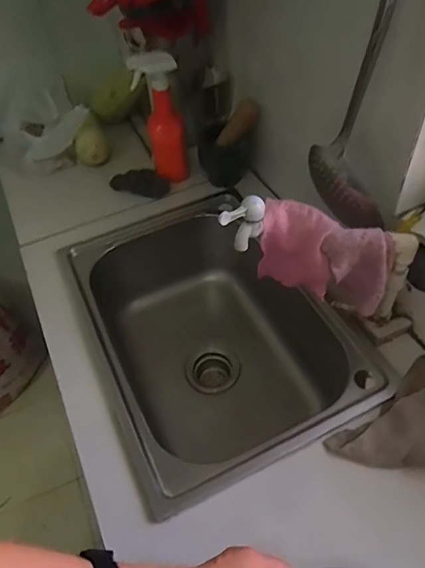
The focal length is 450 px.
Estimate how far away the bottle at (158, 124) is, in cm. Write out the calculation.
Edges: (148, 52), (177, 182)
True size: about 28.6 cm
Size in the image = sqrt((177 - 148)^2 + (182 - 52)^2) = 133 px
Distance = focal length * true size / size in the image = 450 * 28.6 / 133 = 96.8 cm
